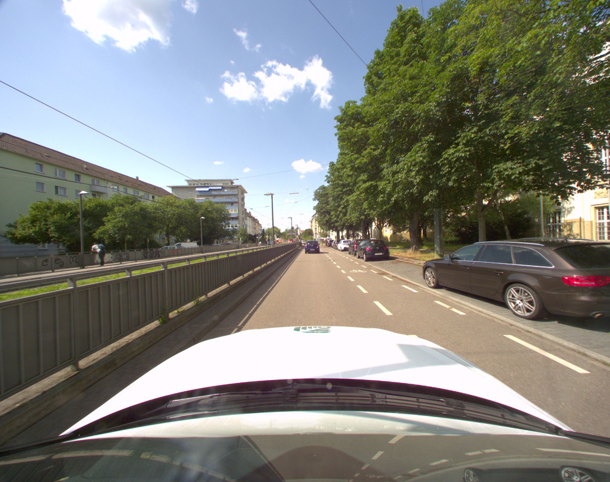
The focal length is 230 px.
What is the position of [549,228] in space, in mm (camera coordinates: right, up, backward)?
(25618, 1133, -24323)

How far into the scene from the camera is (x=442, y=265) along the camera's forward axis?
649cm

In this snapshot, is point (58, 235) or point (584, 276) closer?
point (584, 276)

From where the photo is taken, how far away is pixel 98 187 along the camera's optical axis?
41.7m

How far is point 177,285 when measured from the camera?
4.03 metres

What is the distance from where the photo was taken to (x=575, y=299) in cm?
352

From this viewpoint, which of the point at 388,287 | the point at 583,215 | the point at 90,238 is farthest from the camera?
the point at 90,238

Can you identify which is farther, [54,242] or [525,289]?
[54,242]

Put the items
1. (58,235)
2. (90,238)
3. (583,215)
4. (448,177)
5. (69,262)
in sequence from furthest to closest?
(90,238), (58,235), (583,215), (69,262), (448,177)

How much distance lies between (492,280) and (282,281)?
616 cm

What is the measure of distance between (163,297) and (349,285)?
5429mm

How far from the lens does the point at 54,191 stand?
116ft

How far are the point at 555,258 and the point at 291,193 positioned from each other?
28.1 m

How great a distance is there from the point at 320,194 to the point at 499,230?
29418mm

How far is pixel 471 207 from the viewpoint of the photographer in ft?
73.6

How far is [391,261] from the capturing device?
14.5m

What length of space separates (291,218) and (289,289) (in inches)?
997

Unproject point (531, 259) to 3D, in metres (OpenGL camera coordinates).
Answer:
(4.31, -0.38, -4.42)

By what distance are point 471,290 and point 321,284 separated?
424 centimetres

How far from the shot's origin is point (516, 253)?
178 inches

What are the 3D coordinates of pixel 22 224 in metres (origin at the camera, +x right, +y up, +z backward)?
(-32.56, 1.65, -25.94)

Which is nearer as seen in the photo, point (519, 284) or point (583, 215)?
point (519, 284)

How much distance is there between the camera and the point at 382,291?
21.6 ft
